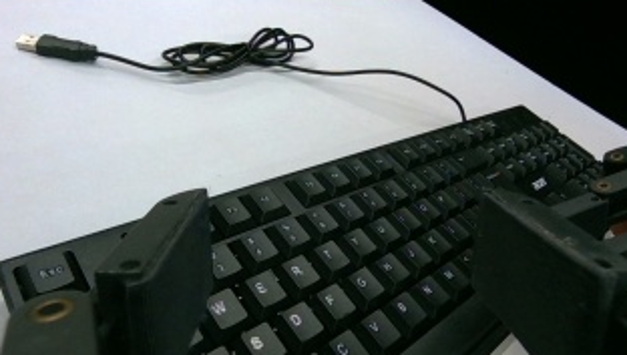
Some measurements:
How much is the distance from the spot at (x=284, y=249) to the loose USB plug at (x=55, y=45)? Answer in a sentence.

The loose USB plug at (x=55, y=45) lies at a distance from the spot at (x=284, y=249) of about 8.2 inches.

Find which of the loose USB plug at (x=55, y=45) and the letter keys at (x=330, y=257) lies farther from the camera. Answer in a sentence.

When the loose USB plug at (x=55, y=45) and the letter keys at (x=330, y=257) are compared by camera distance, the farther is the loose USB plug.

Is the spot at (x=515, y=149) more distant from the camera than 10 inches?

yes

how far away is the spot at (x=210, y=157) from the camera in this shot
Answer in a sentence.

Measured from the camera, the spot at (x=210, y=157) is 10.1 inches away.

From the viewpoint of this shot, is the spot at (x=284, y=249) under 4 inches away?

no

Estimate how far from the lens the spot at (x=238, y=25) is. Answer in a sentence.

Seen from the camera, the spot at (x=238, y=25) lies at a depth of 15.9 inches.

